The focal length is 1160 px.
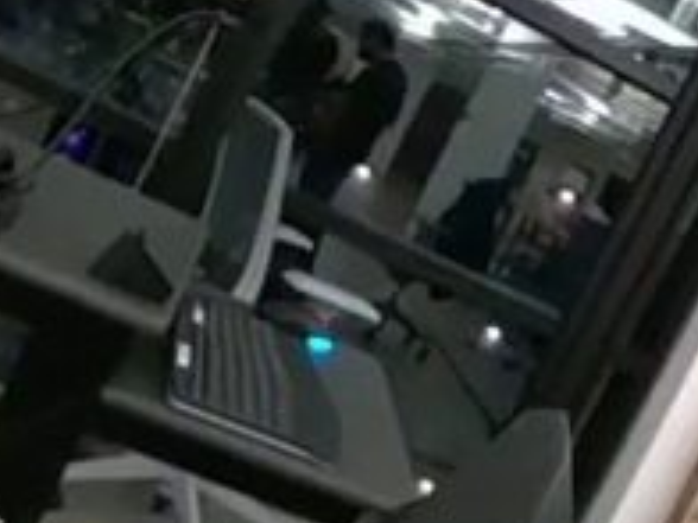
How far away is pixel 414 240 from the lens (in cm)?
368.7

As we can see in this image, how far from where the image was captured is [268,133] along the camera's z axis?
110.62 inches

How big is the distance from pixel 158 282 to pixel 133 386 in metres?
0.114

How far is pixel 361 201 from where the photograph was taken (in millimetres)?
3686

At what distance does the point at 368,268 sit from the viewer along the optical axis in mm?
3686

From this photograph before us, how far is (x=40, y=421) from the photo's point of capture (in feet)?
3.962

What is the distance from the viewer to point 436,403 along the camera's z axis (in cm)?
368.4

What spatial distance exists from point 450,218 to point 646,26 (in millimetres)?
874

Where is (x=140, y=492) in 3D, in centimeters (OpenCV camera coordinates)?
(-53.7, 61.8, 321.4)

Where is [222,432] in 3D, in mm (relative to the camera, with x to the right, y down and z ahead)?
(-121, 172, 1201)

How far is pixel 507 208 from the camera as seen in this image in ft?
12.068

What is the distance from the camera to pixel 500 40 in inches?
142.16

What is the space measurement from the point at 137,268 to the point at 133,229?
9.2cm

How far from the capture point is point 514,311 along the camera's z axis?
3.695m

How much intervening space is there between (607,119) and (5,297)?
2760 mm

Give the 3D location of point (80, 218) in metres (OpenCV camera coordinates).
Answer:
(-0.289, -0.047, 1.345)
